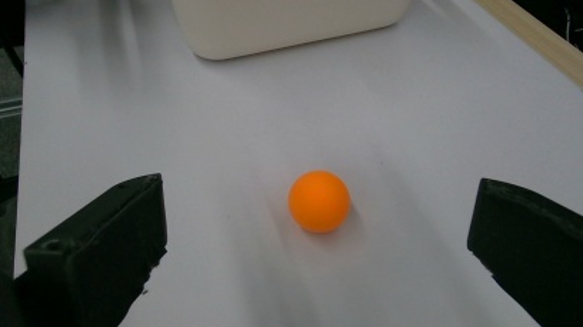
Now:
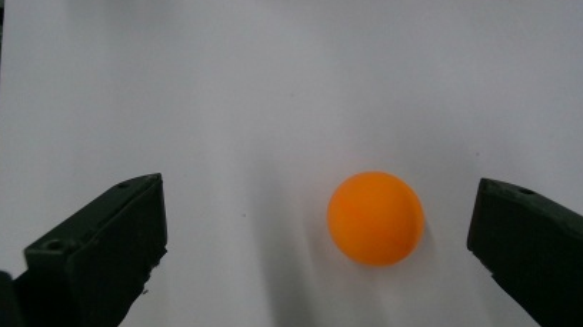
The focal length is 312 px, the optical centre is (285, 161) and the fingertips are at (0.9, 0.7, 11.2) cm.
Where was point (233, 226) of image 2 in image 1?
[220, 225]
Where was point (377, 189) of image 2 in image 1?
[321, 180]
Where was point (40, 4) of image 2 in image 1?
[56, 80]
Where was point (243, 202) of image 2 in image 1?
[226, 207]
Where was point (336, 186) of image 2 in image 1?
[292, 184]
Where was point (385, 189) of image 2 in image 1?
[325, 180]
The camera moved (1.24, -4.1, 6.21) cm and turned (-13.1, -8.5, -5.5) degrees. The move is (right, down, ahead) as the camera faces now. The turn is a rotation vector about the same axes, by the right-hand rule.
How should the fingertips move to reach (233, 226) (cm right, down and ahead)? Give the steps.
Same point in image 1: (220, 225)
Lens distortion: small
With the camera's turn undone = (220, 225) rotated by (13.1, 8.5, 5.5) degrees = (266, 148)
Parallax in y = 148 - 226 = -78 px
Pixels from centre = 148 - 161 = -13 px
Depth = (focal length * move down - pixels from centre * move ahead) / parallax = (312 * (-4.1) - (-13) * 6.21) / (-78) = (-1279.2 - (-80.73)) / (-78) = -1198.47 / (-78) = 15.4 cm
Right of the camera = (x - centre x) * depth / focal length = (233 - 285) * 15.4 / 312 = -2.6 cm
Down from the camera = (y - centre y) * depth / focal length = (226 - 161) * 15.4 / 312 = 3.2 cm
Offset = (right, down, depth) - fingertips = (-2.6, 3.2, 15.4) - (0.9, 0.7, 11.2) = (-3.5, 2.5, 4.2) cm
Between the fingers? no
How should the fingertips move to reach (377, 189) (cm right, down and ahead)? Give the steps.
Same point in image 1: (321, 180)
Lens distortion: small
With the camera's turn undone = (321, 180) rotated by (13.1, 8.5, 5.5) degrees = (371, 113)
Parallax in y = 113 - 189 = -76 px
Pixels from centre = 113 - 161 = -48 px
Depth = (focal length * move down - pixels from centre * move ahead) / parallax = (312 * (-4.1) - (-48) * 6.21) / (-76) = (-1279.2 - (-298.08)) / (-76) = -981.12 / (-76) = 12.9 cm
Right of the camera = (x - centre x) * depth / focal length = (377 - 285) * 12.9 / 312 = 3.8 cm
Down from the camera = (y - centre y) * depth / focal length = (189 - 161) * 12.9 / 312 = 1.2 cm
Offset = (right, down, depth) - fingertips = (3.8, 1.2, 12.9) - (0.9, 0.7, 11.2) = (2.9, 0.5, 1.7) cm
Between the fingers? maybe
